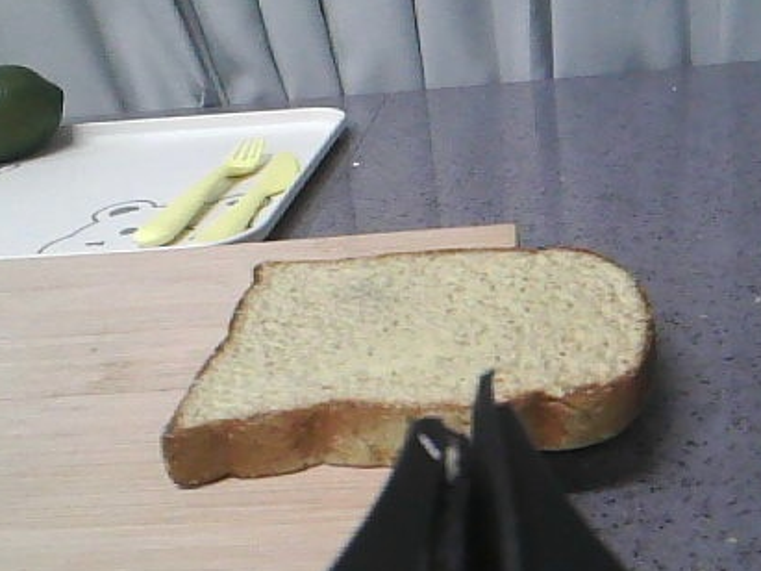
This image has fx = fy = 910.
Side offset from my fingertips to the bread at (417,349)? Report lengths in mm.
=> left 14
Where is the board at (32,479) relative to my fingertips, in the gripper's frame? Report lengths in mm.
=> left 126; down 91; forward 128
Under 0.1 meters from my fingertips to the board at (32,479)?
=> No.
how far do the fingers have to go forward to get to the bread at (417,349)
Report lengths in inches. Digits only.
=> 6.0
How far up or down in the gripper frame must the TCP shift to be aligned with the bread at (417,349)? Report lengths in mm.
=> down 60
